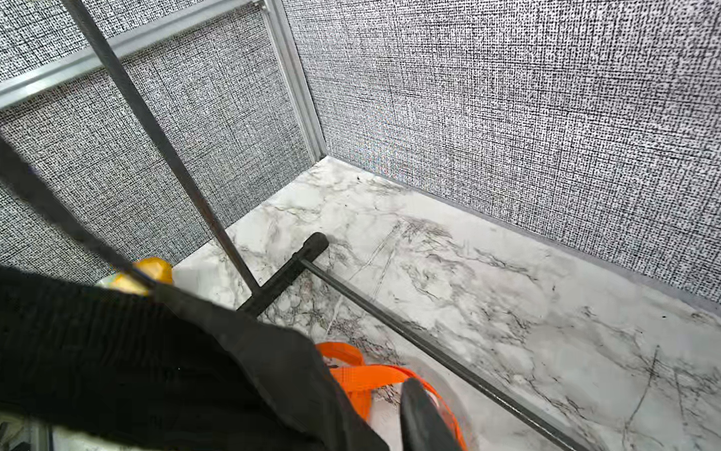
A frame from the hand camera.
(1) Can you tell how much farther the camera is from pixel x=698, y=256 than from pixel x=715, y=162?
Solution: 2.3 inches.
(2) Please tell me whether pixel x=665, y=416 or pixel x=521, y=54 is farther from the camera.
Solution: Pixel x=521, y=54.
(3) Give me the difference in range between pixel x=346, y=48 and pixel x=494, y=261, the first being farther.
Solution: 4.7 inches.
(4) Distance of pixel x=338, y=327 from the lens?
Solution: 20.7 inches.
